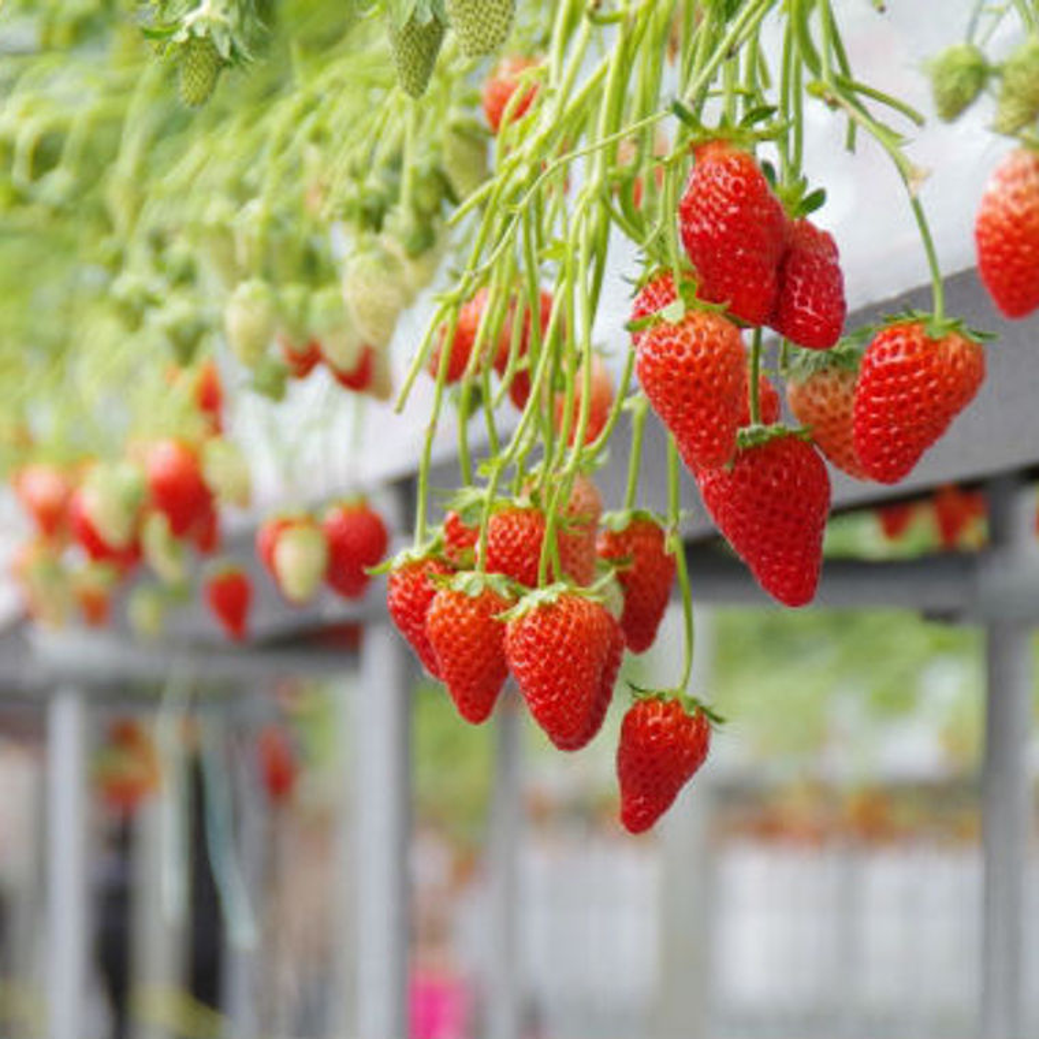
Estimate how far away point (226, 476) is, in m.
1.933
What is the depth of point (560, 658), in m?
1.153
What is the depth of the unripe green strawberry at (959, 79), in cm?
115.6
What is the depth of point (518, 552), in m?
1.193
